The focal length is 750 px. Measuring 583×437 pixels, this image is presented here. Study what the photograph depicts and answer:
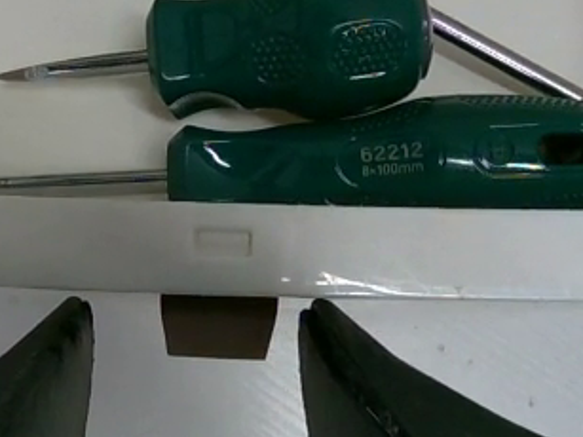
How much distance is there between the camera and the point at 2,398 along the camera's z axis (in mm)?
90

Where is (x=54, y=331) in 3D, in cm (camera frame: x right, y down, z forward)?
(-3.9, 1.9, 12.0)

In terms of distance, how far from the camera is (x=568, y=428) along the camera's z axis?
1.076ft

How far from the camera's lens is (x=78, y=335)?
5.00 inches

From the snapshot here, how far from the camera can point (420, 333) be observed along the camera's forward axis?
0.329 meters

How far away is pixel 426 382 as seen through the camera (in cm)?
10.2

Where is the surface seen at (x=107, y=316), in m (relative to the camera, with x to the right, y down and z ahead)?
(-0.079, 0.042, 0.315)

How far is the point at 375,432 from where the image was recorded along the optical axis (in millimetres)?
88

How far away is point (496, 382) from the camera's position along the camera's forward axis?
1.078 feet

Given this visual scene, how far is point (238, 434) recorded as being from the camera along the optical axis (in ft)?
1.023

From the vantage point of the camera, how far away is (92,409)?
30.6 centimetres
